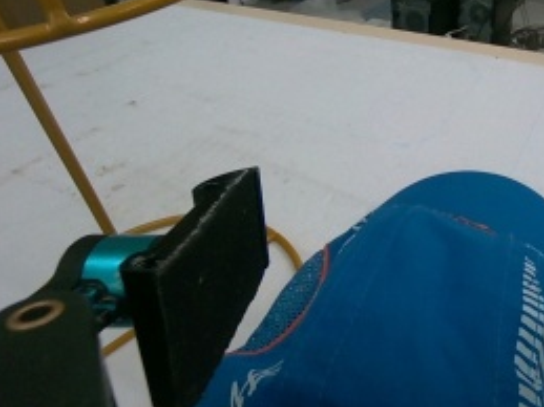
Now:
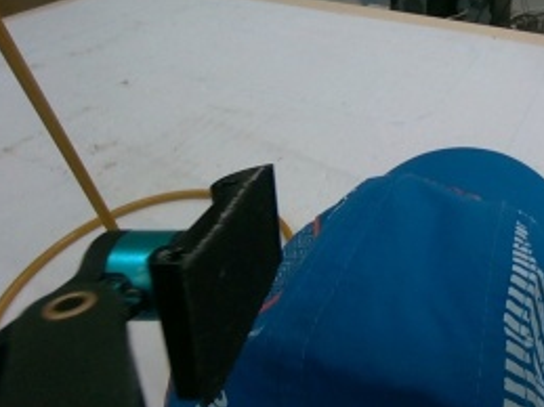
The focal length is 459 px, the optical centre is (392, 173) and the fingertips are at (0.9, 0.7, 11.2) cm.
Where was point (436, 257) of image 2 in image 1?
[448, 295]
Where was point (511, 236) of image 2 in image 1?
[520, 273]
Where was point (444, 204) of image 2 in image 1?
[454, 240]
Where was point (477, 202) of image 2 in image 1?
[485, 233]
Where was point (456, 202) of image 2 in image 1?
[466, 237]
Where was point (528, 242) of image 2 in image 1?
[536, 279]
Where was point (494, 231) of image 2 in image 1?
[504, 269]
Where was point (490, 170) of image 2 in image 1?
[496, 195]
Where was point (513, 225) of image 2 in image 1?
[522, 262]
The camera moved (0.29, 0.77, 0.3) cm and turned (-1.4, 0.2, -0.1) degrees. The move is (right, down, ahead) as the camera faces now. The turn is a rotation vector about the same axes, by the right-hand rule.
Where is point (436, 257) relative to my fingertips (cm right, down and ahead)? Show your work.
Match in image 1: (448, 295)
Lens distortion: small
Without the rotation = (448, 295) rotated by (1.4, -0.2, 0.1) degrees = (446, 283)
Shift in y = 283 − 257 = 26 px
Pixels from centre = 283 − 173 = 110 px
Depth = (focal length × move down − pixels from centre × move ahead) / shift = (459 × 0.77 − 110 × 0.3) / 26 = (353.43 − 33) / 26 = 320.43 / 26 = 12.3 cm
Right of the camera = (x − centre x) × depth / focal length = (436 − 392) × 12.3 / 459 = 1.2 cm
Down from the camera = (y − centre y) × depth / focal length = (257 − 173) × 12.3 / 459 = 2.3 cm
From the fingertips = (right, down, depth) − fingertips = (1.2, 2.3, 12.3) − (0.9, 0.7, 11.2) = (0.3, 1.6, 1.1) cm
Between the fingers? no
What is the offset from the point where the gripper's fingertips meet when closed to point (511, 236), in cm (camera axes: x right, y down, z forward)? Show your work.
Match in image 1: (520, 273)
Lens distortion: small
Without the rotation = (520, 273) rotated by (1.4, -0.2, 0.1) degrees = (517, 261)
Shift in y = 261 − 236 = 25 px
Pixels from centre = 261 − 173 = 88 px
Depth = (focal length × move down − pixels from centre × move ahead) / shift = (459 × 0.77 − 88 × 0.3) / 25 = (353.43 − 26.4) / 25 = 327.03 / 25 = 13.1 cm
Right of the camera = (x − centre x) × depth / focal length = (511 − 392) × 13.1 / 459 = 3.4 cm
Down from the camera = (y − centre y) × depth / focal length = (236 − 173) × 13.1 / 459 = 1.8 cm
From the fingertips = (right, down, depth) − fingertips = (3.4, 1.8, 13.1) − (0.9, 0.7, 11.2) = (2.5, 1.1, 1.9) cm
Between the fingers? maybe
